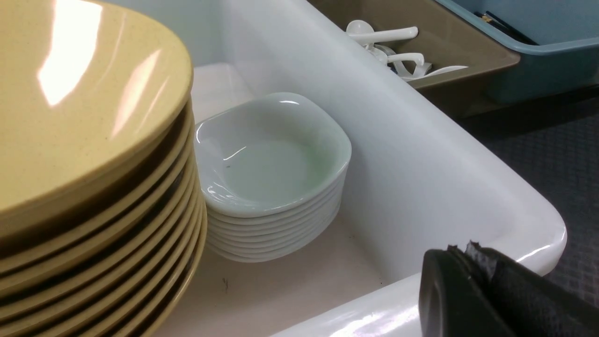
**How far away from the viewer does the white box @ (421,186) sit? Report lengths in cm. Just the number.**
28.0

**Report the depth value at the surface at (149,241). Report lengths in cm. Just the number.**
20.1

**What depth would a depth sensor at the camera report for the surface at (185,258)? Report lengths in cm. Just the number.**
23.6

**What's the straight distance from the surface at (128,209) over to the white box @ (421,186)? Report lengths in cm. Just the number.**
18.1

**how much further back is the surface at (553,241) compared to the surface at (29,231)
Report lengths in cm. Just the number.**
5.0

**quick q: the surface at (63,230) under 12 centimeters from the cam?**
no

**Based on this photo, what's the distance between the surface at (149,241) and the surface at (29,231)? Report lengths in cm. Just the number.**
5.7

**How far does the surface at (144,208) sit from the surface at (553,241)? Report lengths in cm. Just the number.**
19.1

